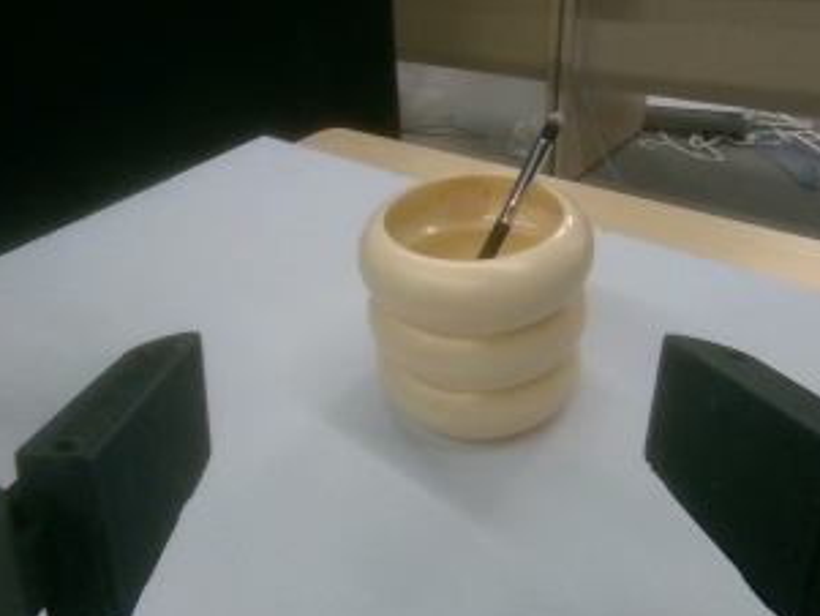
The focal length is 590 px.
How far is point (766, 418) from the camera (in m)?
0.07
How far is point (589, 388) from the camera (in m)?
0.30
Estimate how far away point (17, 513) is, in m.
0.07
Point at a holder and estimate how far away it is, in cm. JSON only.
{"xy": [478, 317], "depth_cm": 23.1}
